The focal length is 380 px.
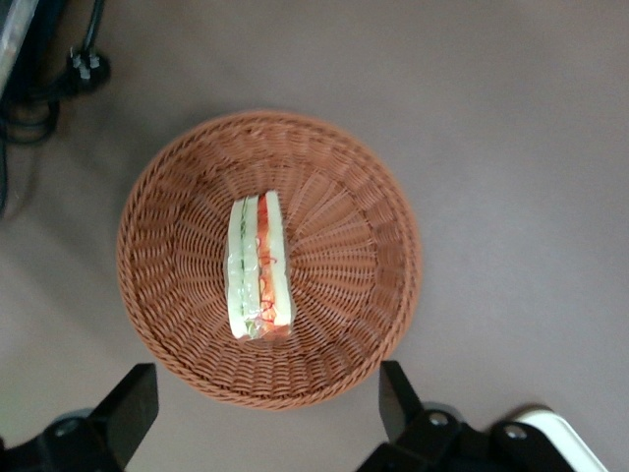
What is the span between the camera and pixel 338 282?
1.322ft

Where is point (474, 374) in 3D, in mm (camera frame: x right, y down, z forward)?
(177, 150, 428)

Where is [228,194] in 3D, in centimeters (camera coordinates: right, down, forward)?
(-9.1, -4.8, 39.3)

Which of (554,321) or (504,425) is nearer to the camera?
(504,425)

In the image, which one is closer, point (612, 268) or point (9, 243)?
point (612, 268)

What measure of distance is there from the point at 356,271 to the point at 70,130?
34.0 centimetres

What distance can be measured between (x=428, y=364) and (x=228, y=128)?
0.33 metres

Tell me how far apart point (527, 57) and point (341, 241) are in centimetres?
25.5

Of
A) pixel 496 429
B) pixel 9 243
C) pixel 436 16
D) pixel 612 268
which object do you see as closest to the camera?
pixel 496 429

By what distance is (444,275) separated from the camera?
1.346 feet

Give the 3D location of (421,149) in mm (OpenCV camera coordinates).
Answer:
(106, -93, 389)

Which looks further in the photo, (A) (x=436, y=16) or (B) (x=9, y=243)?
(B) (x=9, y=243)

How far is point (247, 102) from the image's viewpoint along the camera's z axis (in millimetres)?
391

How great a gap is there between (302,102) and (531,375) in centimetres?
38.9

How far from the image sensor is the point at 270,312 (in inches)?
11.80

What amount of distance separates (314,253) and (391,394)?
0.28m

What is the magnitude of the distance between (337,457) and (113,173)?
1.364ft

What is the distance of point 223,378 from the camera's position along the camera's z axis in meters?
0.40

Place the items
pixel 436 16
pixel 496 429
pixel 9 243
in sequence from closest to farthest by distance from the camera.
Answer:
pixel 496 429 < pixel 436 16 < pixel 9 243

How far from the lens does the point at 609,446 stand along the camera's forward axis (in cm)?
43.4

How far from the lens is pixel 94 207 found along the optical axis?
0.42 m

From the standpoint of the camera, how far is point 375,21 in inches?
14.61

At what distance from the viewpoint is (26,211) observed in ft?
1.39
